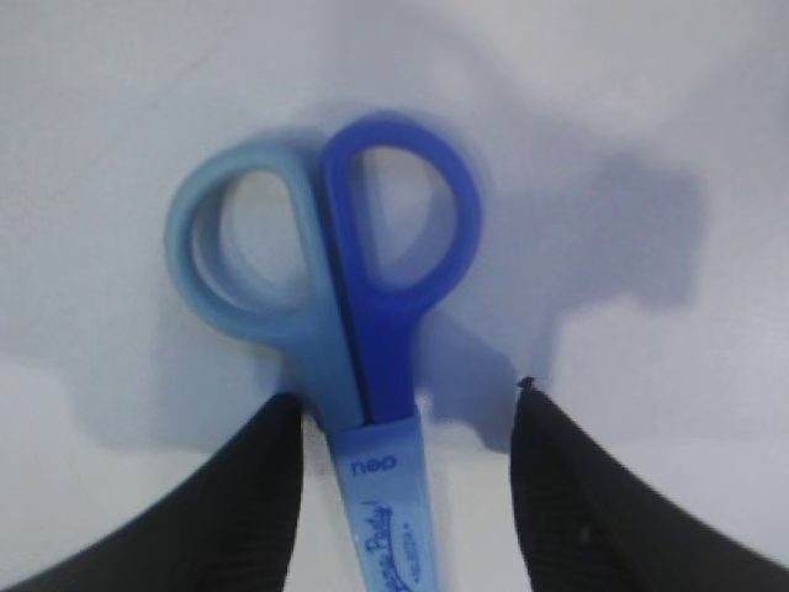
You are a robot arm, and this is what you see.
(1) Tool frame: the blue scissors at [359, 334]'s up/down offset from the tool axis (cm)?
Solution: 2.4 up
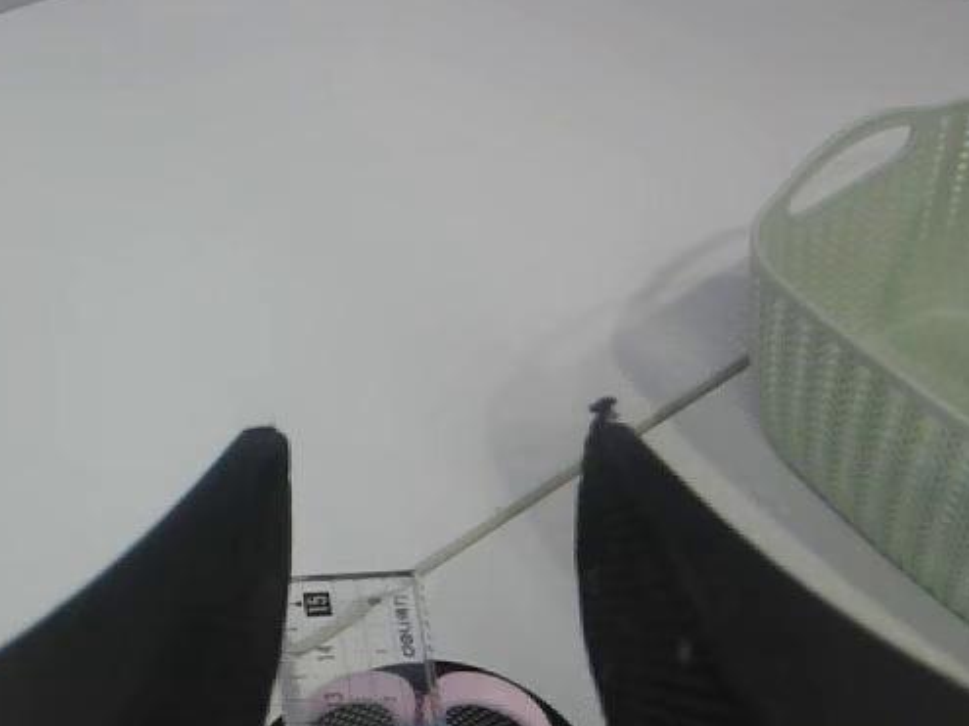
(2) Tool frame: the pink scissors handles at [453, 711]'s up/down offset from the tool axis (cm)?
Solution: 8.0 down
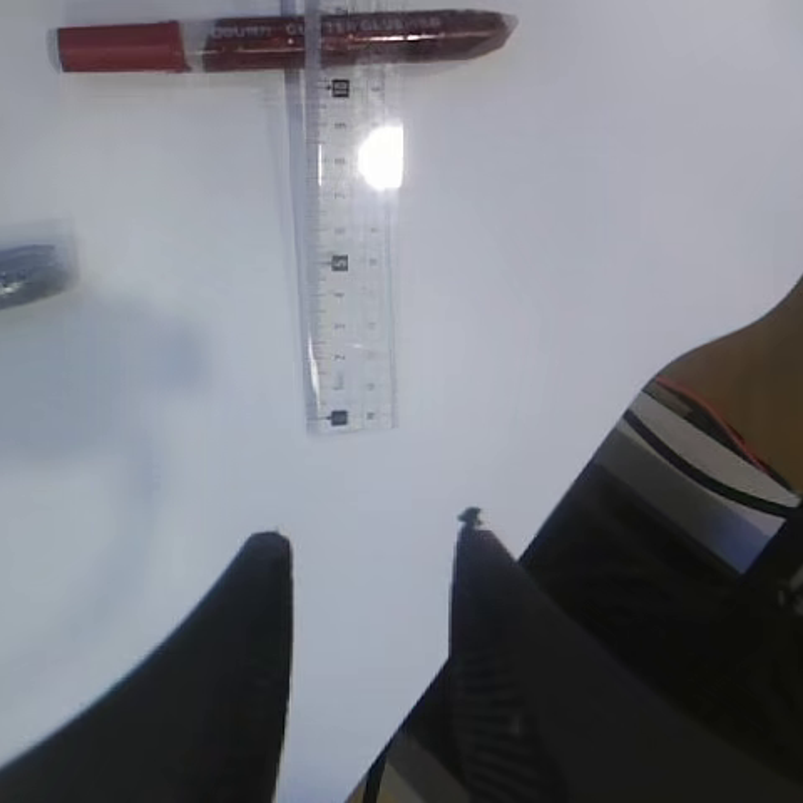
(3) Tool frame: the red glue pen at [283, 37]'s up/down offset from the tool axis (cm)?
Solution: 7.8 up
